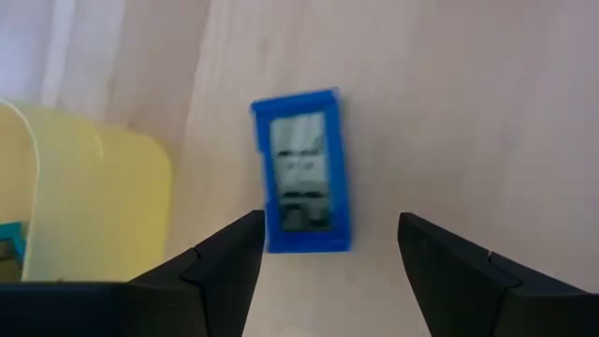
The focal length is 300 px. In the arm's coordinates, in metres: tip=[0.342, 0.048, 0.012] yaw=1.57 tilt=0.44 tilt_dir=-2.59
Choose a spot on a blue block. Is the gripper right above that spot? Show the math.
Blue block: pixel (301, 186)
Spot straight below the gripper: (334, 220)
Offset right in the picture ≈ -0.013 m
Offset up in the picture ≈ 0.013 m
Picture right, in the arm's axes = (cos(yaw), sin(yaw)) = (cos(1.57), sin(1.57)) = (0.001, 1.000)
Picture up, in the arm's axes = (-sin(yaw), cos(yaw)) = (-1.000, 0.001)
Move = offset right × picture right + offset up × picture up = -0.013 × (0.001, 1.000) + 0.013 × (-1.000, 0.001) = (-0.013, -0.013) m
Goal = tip + move = (0.342, 0.048) + (-0.013, -0.013) = (0.329, 0.035) m
Length of the move = √((-0.013)² + (-0.013)²) = 0.018 m
Lined up (within 0.02 m)? 0.018 < 0.02, so yes
